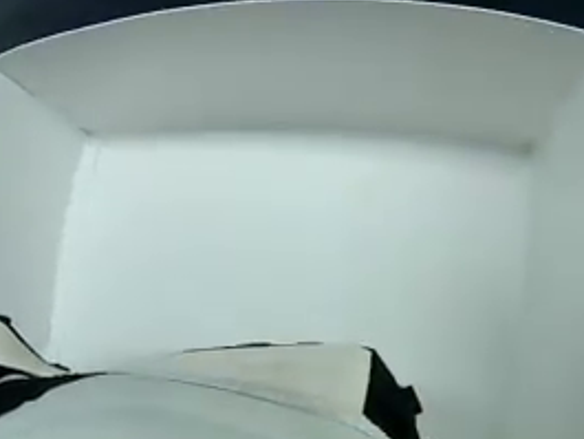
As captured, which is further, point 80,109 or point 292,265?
point 80,109

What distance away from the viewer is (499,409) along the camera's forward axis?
25.3cm

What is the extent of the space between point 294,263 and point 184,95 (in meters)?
0.140

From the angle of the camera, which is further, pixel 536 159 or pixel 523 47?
pixel 536 159

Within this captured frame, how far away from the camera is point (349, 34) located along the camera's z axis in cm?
21.8

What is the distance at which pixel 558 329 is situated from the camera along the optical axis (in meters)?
0.195

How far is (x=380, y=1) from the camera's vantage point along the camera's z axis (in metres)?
0.189

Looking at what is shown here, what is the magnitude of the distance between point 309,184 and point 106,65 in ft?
0.540

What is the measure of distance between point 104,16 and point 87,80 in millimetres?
201

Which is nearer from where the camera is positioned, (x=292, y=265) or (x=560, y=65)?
(x=560, y=65)

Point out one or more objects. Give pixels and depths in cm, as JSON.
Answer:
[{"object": "white box", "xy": [316, 204], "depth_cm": 32.0}]

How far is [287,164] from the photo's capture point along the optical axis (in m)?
0.333

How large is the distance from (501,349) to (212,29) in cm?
25.6

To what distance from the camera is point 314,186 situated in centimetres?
32.4

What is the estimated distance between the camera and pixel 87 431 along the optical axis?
8.0 centimetres

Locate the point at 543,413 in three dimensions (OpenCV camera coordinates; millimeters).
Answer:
(126, 98, 196)

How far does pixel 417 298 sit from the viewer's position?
28.6cm

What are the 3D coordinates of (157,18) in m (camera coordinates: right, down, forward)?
(-0.077, -0.106, 0.225)
